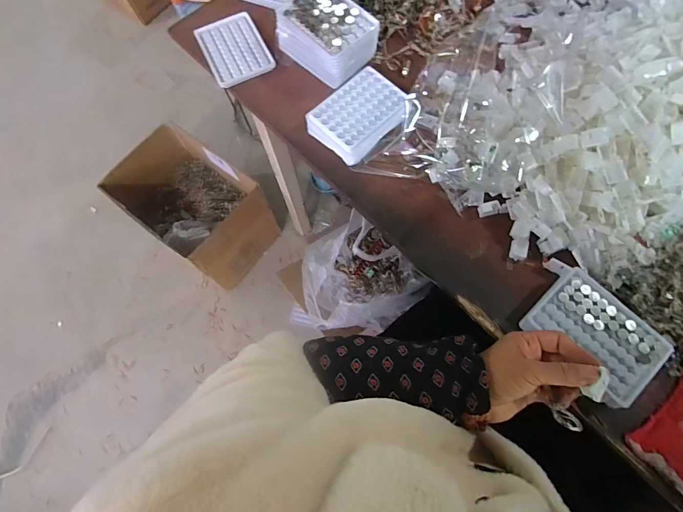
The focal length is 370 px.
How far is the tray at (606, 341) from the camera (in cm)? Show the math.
Endpoints: (545, 264), (664, 364)
Physical span: about 17.5 cm
Span in pixels = sqrt((664 - 545)^2 + (364 - 264)^2) = 155 px
Depth = focal length * physical span / span in pixels = 370 * 17.5 / 155 = 41.8 cm
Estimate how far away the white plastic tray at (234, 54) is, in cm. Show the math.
Endpoints: (221, 19), (249, 79)
Physical span: about 10.9 cm
Span in pixels = sqrt((249 - 221)^2 + (79 - 19)^2) = 66 px
Depth = focal length * physical span / span in pixels = 370 * 10.9 / 66 = 61.1 cm
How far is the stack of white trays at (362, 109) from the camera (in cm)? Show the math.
Endpoints: (326, 147), (392, 83)
Physical span: about 13.4 cm
Span in pixels = sqrt((392 - 326)^2 + (147 - 83)^2) = 92 px
Depth = focal length * physical span / span in pixels = 370 * 13.4 / 92 = 53.9 cm
